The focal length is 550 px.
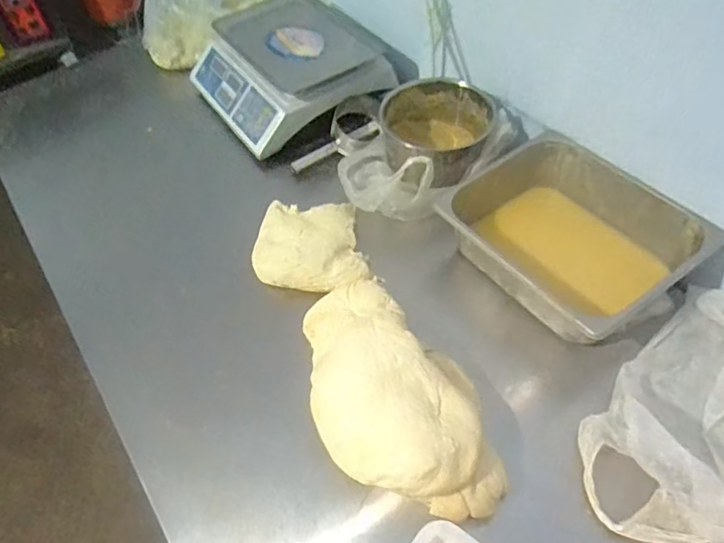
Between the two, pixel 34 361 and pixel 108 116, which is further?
pixel 34 361

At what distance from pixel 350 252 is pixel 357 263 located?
0.088ft

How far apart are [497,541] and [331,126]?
0.771 m

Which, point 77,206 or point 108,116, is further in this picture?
point 108,116

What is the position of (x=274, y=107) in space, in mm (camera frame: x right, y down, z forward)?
(-170, -317, 1082)

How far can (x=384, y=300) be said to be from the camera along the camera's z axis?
2.699 feet

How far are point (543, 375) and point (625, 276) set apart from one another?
0.194 metres

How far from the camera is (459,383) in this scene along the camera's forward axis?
0.721 meters

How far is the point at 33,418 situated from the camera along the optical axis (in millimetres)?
1656

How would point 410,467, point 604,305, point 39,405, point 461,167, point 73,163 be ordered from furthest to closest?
1. point 39,405
2. point 73,163
3. point 461,167
4. point 604,305
5. point 410,467

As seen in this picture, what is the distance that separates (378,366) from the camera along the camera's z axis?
2.328 ft

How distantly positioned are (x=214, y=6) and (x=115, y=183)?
53.9cm

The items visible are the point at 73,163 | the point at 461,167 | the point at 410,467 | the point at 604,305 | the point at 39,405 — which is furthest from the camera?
the point at 39,405

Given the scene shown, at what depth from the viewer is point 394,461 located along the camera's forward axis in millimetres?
632

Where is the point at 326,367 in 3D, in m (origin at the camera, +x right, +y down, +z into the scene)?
(-0.048, 0.129, 0.739)

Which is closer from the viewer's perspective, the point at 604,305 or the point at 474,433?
the point at 474,433

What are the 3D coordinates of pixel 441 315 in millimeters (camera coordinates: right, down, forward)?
(136, 77, 956)

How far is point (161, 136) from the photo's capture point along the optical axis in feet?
3.905

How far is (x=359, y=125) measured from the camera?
1106 millimetres

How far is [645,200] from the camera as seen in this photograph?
860mm

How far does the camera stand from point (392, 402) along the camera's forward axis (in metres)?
0.671

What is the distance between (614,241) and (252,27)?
0.835m

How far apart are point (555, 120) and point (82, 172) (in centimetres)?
89.7
